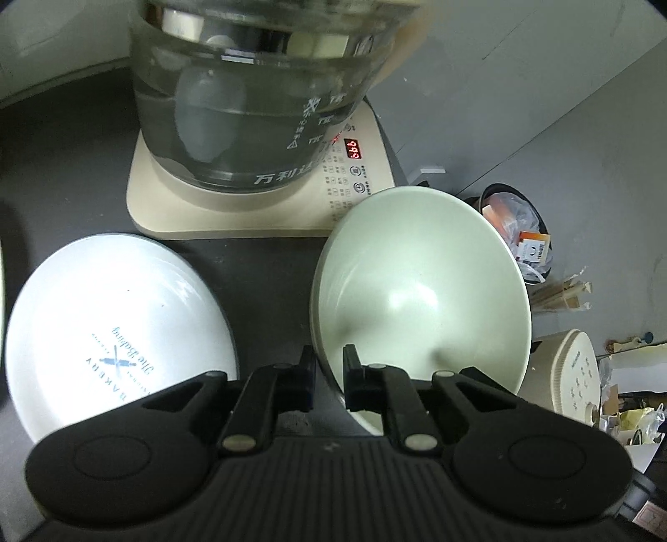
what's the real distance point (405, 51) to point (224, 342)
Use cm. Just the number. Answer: 25.5
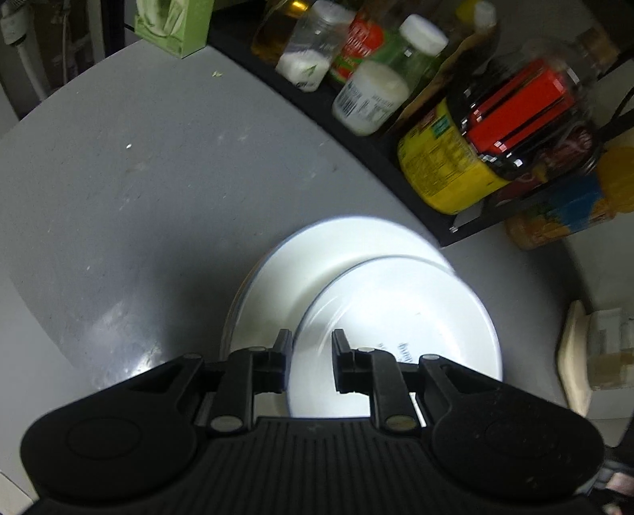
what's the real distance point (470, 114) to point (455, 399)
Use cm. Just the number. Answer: 21.3
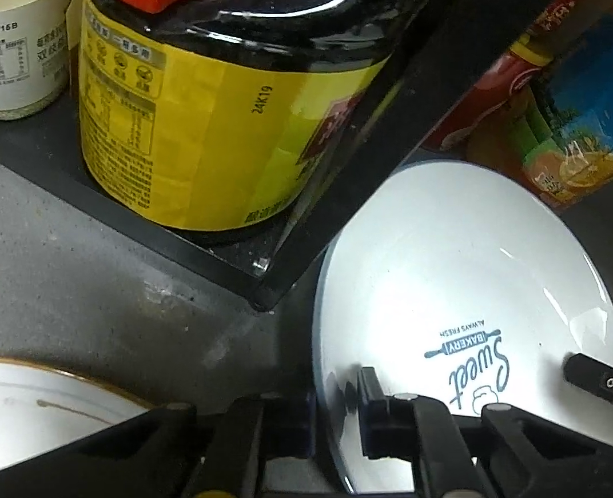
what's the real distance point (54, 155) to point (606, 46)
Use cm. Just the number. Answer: 25.4
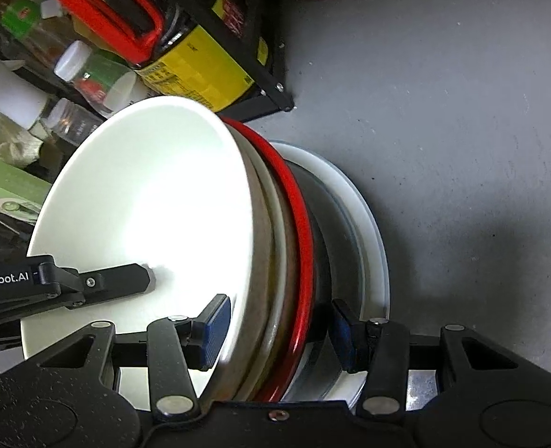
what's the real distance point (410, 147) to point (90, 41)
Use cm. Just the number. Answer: 28.3
